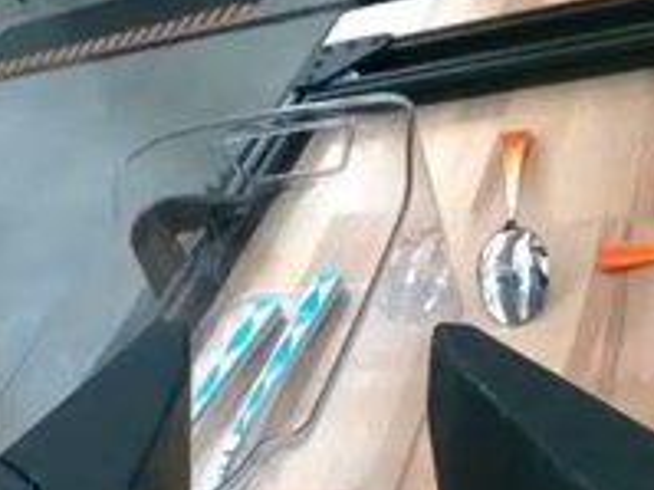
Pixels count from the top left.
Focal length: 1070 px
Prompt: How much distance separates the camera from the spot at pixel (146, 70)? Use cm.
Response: 353.3 cm

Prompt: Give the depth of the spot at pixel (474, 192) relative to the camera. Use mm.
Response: 608 mm

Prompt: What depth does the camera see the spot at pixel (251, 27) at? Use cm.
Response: 347.4 cm

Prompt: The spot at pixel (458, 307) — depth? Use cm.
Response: 53.1 cm

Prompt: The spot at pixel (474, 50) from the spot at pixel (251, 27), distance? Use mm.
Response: 2827 mm

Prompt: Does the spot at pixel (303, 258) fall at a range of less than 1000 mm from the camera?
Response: yes

